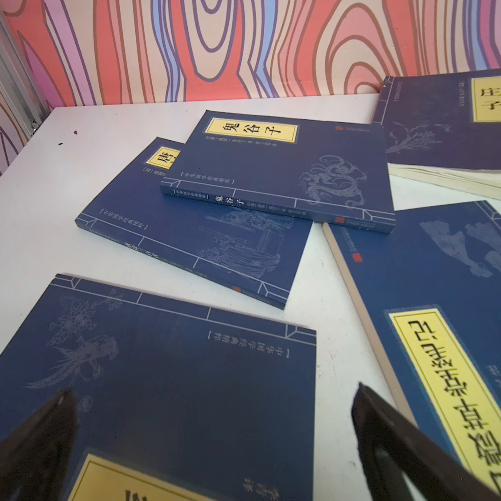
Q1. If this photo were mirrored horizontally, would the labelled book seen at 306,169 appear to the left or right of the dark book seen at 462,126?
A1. right

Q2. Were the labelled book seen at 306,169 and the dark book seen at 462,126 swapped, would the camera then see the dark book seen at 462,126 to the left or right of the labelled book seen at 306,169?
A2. left

